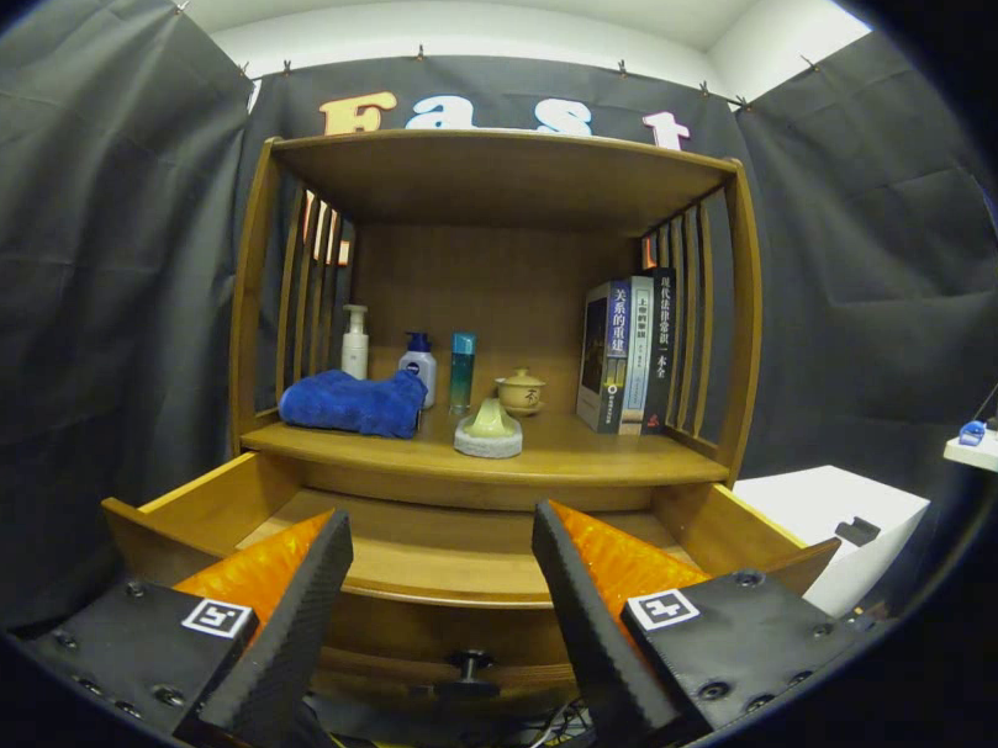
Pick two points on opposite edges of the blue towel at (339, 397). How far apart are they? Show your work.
Real span ~ 16.9 cm
Edge pixels: (285, 391), (420, 406)
Span in the image = sqrt((420 - 285)**2 + (406 - 391)**2) = 136 px
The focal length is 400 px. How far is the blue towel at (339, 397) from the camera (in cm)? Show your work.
Distance from the camera = focal length * real span / span in the image = 400 * 16.9 / 136 = 49.7 cm
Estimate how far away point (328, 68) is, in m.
1.225
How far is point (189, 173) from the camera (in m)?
0.968
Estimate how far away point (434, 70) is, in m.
1.171
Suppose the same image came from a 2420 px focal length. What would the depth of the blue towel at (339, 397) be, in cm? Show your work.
Distance from the camera = focal length * real span / span in the image = 2420 * 16.9 / 136 = 300.7 cm
